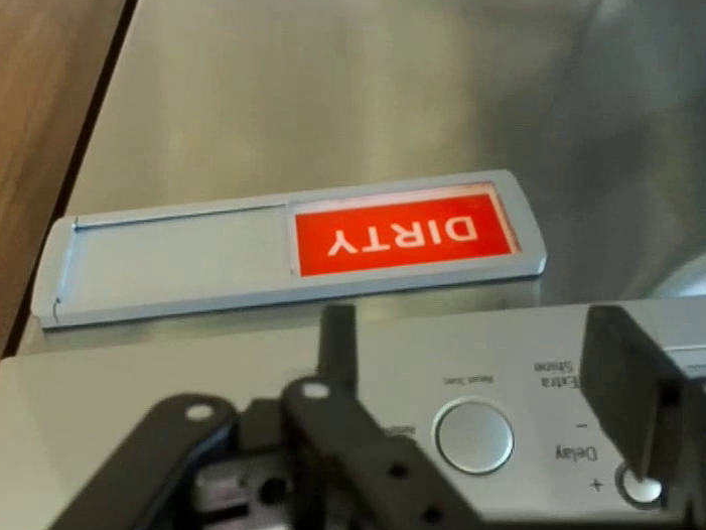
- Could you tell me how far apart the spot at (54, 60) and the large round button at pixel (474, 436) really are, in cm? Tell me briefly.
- Roughly 32.2 cm.
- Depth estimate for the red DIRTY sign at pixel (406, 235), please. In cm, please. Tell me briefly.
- Its depth is about 26.8 cm.
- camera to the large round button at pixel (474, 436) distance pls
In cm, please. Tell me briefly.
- Close to 20.5 cm.
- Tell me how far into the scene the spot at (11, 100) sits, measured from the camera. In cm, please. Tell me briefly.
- It's roughly 37.8 cm from the lens.
